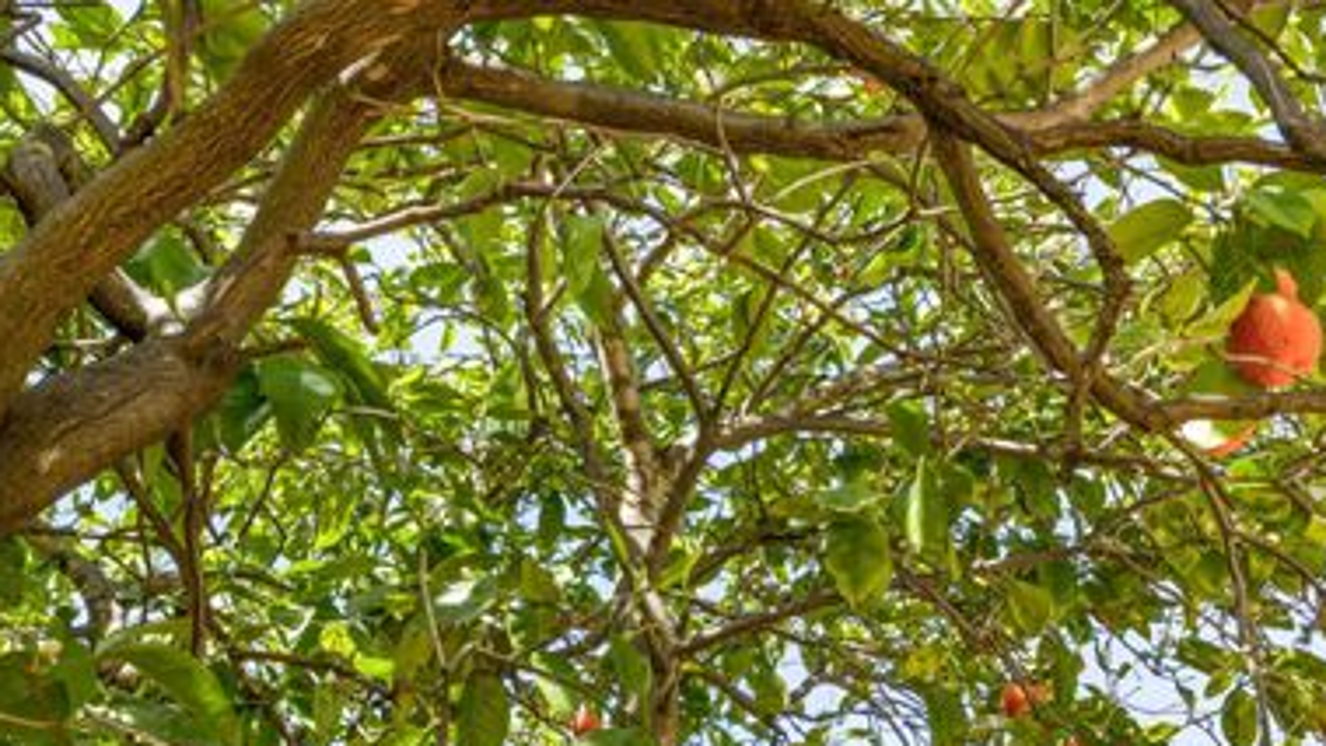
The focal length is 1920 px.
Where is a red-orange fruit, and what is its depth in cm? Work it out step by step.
Location: (1275, 337)
Edge pixels: (1261, 387), (1292, 278)
Size in the image = √((1292 − 1261)² + (387 − 278)²) = 113 px
Real size ≈ 7.5 cm
Depth = focal length × real size / size in the image = 1920 × 7.5 / 113 = 127.4 cm
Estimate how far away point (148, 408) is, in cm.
115.8
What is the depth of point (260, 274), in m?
1.209
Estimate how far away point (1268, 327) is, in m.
1.268
